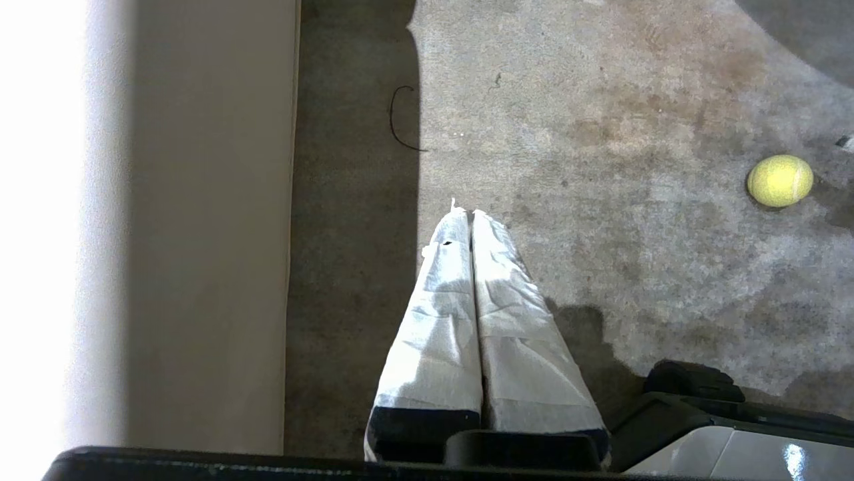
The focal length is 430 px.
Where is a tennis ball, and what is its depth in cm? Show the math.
Location: (779, 180)
Edges: (771, 156), (788, 206)
Span in the image = √((788 - 771)² + (206 - 156)²) = 53 px
Real span ≈ 6.7 cm
Depth = focal length × real span / span in the image = 430 × 6.7 / 53 = 54.4 cm
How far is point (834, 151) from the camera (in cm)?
59.2
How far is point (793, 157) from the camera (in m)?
0.55
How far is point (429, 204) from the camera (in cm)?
60.1
